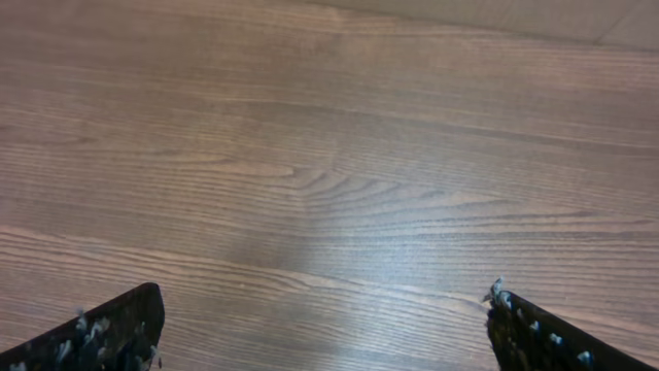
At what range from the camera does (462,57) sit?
0.471 metres

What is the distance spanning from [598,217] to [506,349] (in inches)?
16.88

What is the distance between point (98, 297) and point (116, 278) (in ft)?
0.086

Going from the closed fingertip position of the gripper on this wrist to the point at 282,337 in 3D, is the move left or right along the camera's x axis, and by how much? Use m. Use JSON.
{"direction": "left", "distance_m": 0.051}

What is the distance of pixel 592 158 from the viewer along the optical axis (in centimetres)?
43.1

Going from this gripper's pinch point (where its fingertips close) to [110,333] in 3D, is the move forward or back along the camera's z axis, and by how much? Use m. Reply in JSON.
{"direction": "back", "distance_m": 0.022}

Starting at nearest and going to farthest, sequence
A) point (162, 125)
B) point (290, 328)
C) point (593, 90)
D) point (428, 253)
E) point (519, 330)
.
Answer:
point (519, 330) < point (290, 328) < point (428, 253) < point (162, 125) < point (593, 90)

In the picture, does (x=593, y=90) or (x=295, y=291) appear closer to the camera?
(x=295, y=291)

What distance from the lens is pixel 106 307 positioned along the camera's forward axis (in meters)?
0.075

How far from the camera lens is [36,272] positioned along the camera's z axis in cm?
37.3

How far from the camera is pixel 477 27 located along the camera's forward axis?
0.486 metres

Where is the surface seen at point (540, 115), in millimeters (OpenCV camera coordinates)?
(282, -95, 447)

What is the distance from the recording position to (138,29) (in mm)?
470

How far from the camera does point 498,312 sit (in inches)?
3.62

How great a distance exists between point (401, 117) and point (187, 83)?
0.288 m

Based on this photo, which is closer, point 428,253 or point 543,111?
point 428,253

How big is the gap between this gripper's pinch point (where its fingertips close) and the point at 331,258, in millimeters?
294

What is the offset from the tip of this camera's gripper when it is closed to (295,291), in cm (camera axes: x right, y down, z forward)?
(-3.9, 8.4, 27.9)

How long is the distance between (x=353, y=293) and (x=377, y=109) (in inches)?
9.20

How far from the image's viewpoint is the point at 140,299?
8.4cm

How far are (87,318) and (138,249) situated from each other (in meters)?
0.359

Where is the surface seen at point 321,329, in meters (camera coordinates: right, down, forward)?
(-0.010, 0.156, 0.364)

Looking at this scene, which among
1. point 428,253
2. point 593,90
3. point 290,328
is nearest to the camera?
point 290,328

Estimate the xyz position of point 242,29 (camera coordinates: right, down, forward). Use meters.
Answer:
(-0.126, -0.223, 0.474)

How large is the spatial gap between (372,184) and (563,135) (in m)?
0.267

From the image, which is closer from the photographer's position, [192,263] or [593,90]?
[192,263]

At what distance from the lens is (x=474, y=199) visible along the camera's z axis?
0.411m
